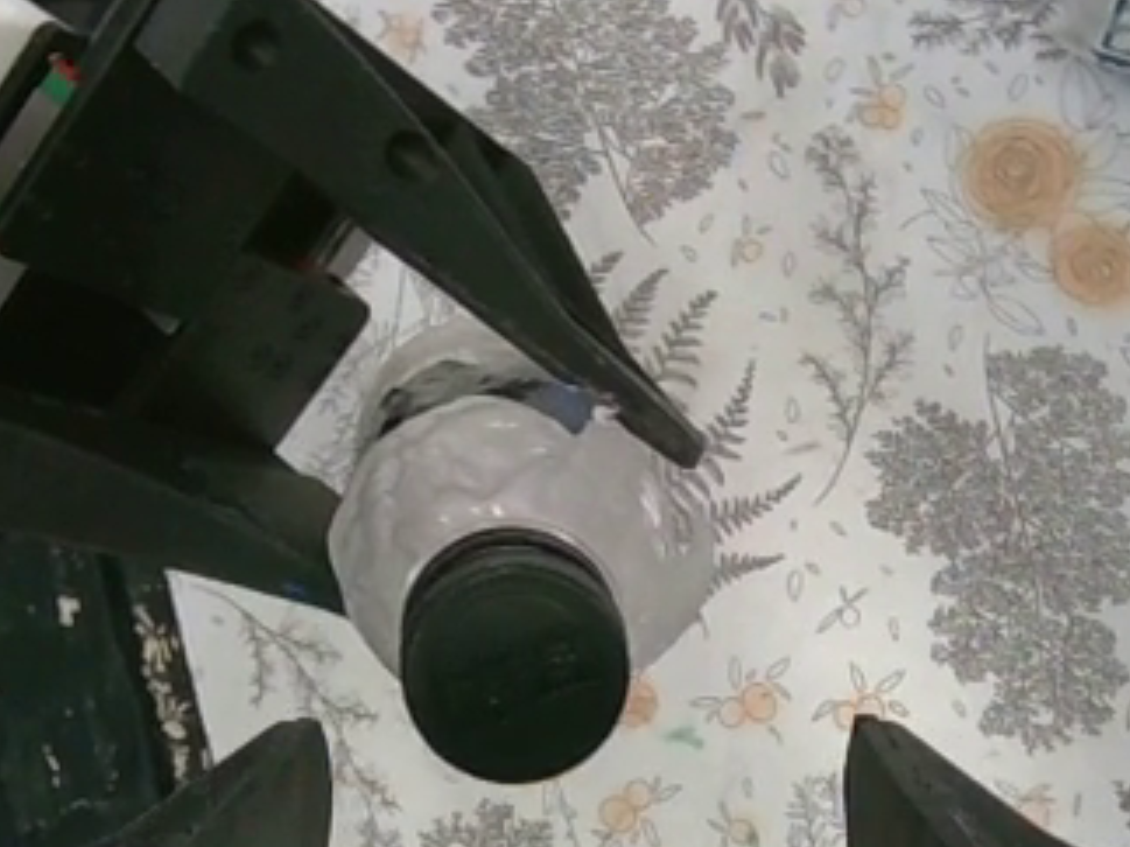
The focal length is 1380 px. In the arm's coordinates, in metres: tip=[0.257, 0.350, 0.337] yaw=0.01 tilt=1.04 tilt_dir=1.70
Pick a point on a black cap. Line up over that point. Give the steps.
Black cap: at (516, 642)
Spot straight below the gripper: (794, 777)
Error right in the image: about -0.014 m
Error up in the image: about 0.014 m
Image right, in the arm's axes = (cos(yaw), sin(yaw)) = (cos(0.01), sin(0.01)) = (1.000, 0.010)
Image up, in the arm's axes = (-sin(yaw), cos(yaw)) = (-0.010, 1.000)
Move = error right * image right + error up * image up = -0.014 * (1.000, 0.010) + 0.014 * (-0.010, 1.000) = (-0.014, 0.014) m
Target = tip + move = (0.257, 0.350) + (-0.014, 0.014) = (0.243, 0.364) m
Distance to move = sqrt((-0.014)^2 + 0.014^2) = 0.01980 m
Lined up to begin with (within 0.02 m)? 0.01980 < 0.02, so yes
